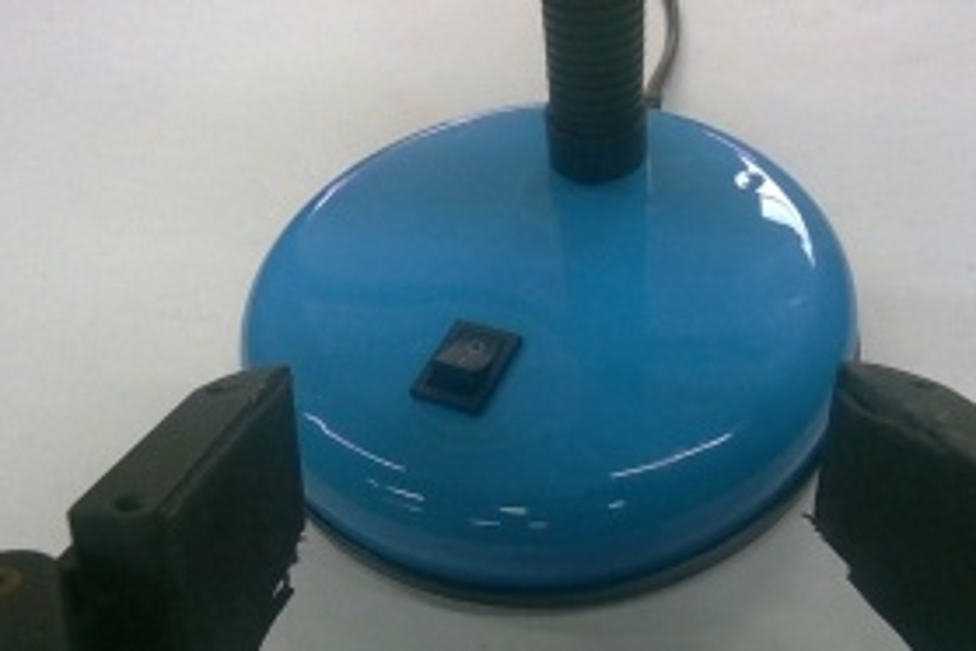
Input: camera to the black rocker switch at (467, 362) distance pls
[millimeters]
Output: 154 mm
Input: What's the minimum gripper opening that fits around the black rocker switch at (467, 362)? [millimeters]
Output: 14 mm
